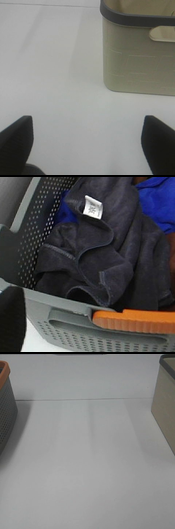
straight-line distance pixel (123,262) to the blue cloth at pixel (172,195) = 171 millimetres
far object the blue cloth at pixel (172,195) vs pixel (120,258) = the blue cloth at pixel (172,195)
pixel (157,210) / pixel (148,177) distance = 86 millimetres
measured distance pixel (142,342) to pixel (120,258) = 118 millimetres
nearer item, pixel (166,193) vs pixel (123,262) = pixel (123,262)
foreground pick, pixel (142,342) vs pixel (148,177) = pixel (142,342)
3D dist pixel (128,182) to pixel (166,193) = 67 millimetres
